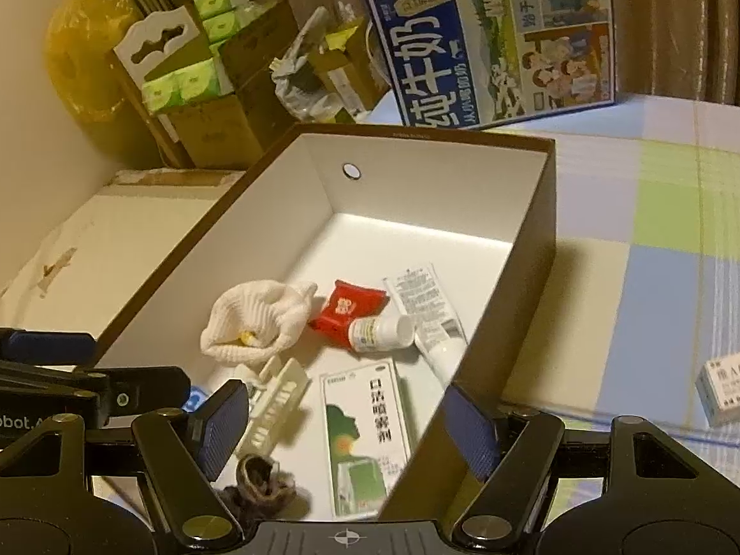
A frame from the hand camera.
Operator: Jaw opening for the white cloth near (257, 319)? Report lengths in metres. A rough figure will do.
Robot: 0.08
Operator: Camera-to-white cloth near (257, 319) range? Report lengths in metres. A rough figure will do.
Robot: 0.36
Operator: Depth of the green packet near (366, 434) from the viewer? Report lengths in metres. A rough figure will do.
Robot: 0.29
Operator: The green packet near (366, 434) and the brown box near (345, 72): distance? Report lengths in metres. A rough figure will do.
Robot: 0.94
